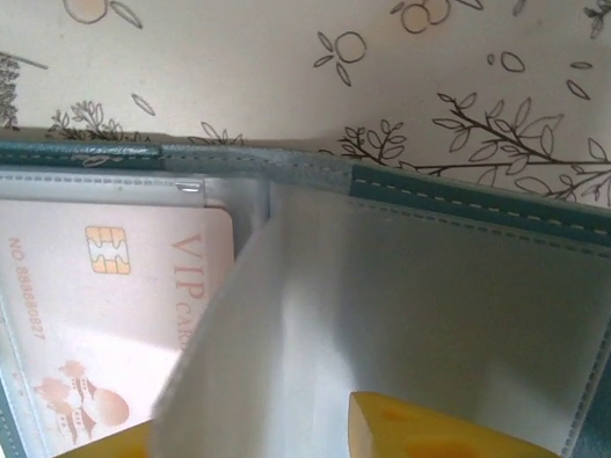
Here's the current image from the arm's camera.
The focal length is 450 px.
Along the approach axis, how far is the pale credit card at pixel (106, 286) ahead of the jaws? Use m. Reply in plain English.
Along the tool axis, the pale credit card at pixel (106, 286) sits beyond the tool tip by 0.023 m.
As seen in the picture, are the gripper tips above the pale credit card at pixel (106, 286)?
No.
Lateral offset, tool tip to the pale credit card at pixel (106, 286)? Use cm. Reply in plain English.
Laterally, the pale credit card at pixel (106, 286) lies away from the gripper tips by 4.5 cm to the left.
